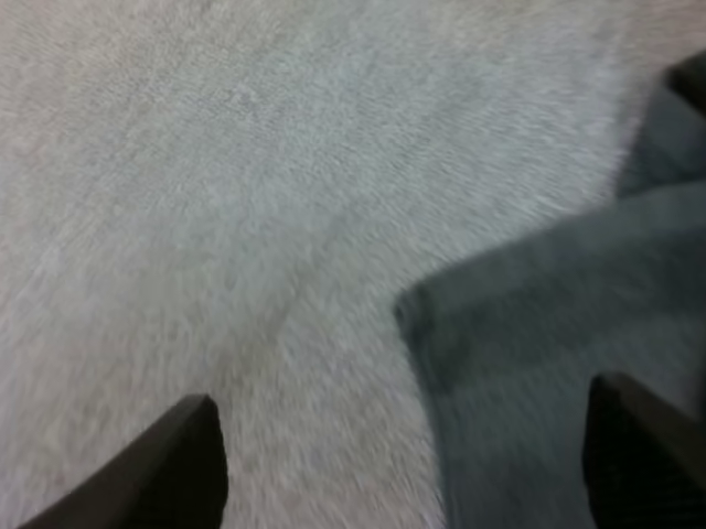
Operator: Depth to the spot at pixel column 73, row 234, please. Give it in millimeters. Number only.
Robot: 216
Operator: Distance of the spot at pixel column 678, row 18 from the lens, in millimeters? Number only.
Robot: 230
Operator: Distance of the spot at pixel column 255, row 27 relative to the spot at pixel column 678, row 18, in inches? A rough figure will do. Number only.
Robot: 6
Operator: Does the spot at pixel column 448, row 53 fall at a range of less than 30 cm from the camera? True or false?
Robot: True
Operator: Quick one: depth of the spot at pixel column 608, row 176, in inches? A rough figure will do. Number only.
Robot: 9
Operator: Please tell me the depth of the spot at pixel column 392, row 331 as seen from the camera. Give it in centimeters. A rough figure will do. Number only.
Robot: 21
